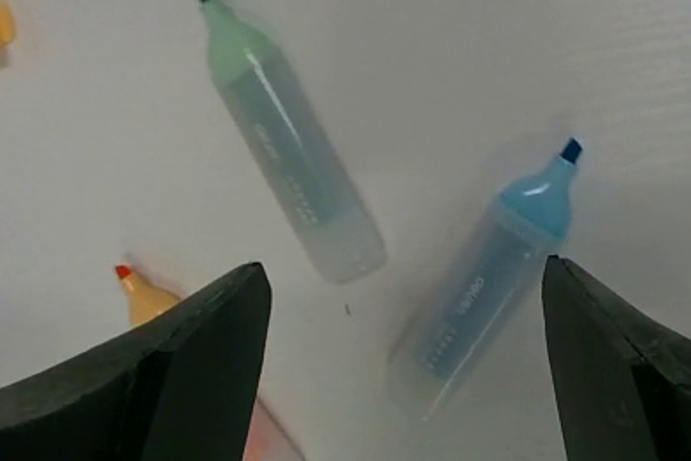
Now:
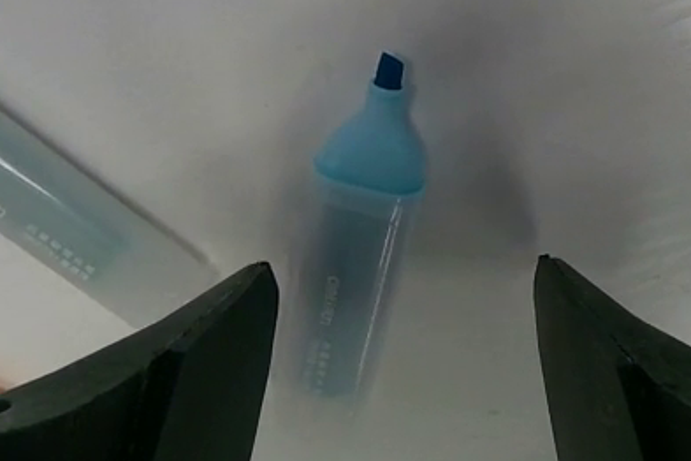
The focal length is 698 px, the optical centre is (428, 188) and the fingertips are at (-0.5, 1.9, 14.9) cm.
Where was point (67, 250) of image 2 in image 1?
[306, 201]
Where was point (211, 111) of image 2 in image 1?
[439, 141]
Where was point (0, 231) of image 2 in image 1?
[267, 174]
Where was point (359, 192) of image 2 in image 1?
[523, 222]
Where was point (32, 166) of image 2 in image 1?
[307, 140]
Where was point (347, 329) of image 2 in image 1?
[472, 323]
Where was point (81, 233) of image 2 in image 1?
[319, 194]
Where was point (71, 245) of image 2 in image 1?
[310, 199]
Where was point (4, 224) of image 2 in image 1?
[272, 169]
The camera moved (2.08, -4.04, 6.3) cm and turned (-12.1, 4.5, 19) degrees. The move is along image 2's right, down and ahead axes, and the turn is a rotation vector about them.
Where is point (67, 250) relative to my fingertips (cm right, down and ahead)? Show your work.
Match in image 1: (306, 201)
Lens distortion: small
Without the rotation = (306, 201) rotated by (12.1, -4.5, -19) degrees = (234, 103)
Disparity in x = 234 - 67 = 167 px
Pixels from centre = 234 - 428 = -194 px
Depth = (focal length * move right - pixels from centre * move ahead) / disparity = (698 * 2.08 - (-194) * 6.3) / 167 = (1451.84 - (-1222.2)) / 167 = 2674.04 / 167 = 16.0 cm
Right of the camera = (x - centre x) * depth / focal length = (67 - 428) * 16.0 / 698 = -8.3 cm
Down from the camera = (y - centre y) * depth / focal length = (250 - 188) * 16.0 / 698 = 1.4 cm
Offset = (right, down, depth) - fingertips = (-8.3, 1.4, 16.0) - (-0.5, 1.9, 14.9) = (-7.8, -0.5, 1.1) cm
Would closing now pinch that exact spot? no
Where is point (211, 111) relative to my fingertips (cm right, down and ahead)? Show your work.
Match in image 1: (439, 141)
Lens distortion: small
Without the rotation = (439, 141) rotated by (12.1, -4.5, -19) degrees = (343, -1)
Disparity in x = 343 - 211 = 132 px
Pixels from centre = 343 - 428 = -85 px
Depth = (focal length * move right - pixels from centre * move ahead) / disparity = (698 * 2.08 - (-85) * 6.3) / 132 = (1451.84 - (-535.5)) / 132 = 1987.34 / 132 = 15.1 cm
Right of the camera = (x - centre x) * depth / focal length = (211 - 428) * 15.1 / 698 = -4.7 cm
Down from the camera = (y - centre y) * depth / focal length = (111 - 188) * 15.1 / 698 = -1.7 cm
Offset = (right, down, depth) - fingertips = (-4.7, -1.7, 15.1) - (-0.5, 1.9, 14.9) = (-4.2, -3.6, 0.2) cm
Would closing now pinch that exact spot? no
